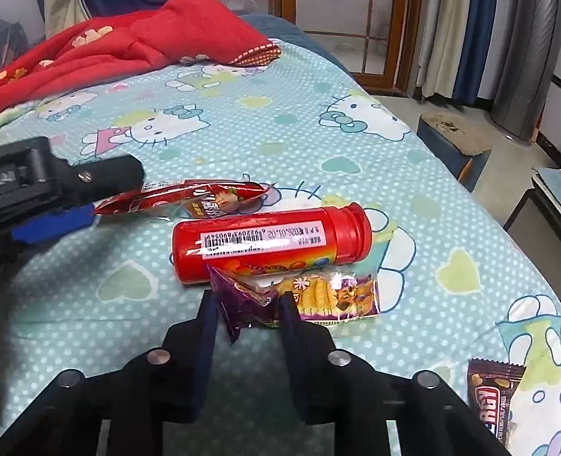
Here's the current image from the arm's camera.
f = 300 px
In terms of distance from the camera, by what margin does the surface at (258, 346) exceed the surface at (170, 446)? Give it in centimeters. Roughly is fine. Number only. 4
What is the distance between the camera and the surface at (386, 41)? Give it in centimeters. Roughly is fine. Number only. 160
I want to know how far the purple plastic snack wrapper at (313, 297) is from the camera. Give it in centimeters. Roughly is fine. Number only. 13
What distance is the red plastic bottle at (269, 242) from the camera at? Give it in centimeters. Roughly is fine. Number only. 13
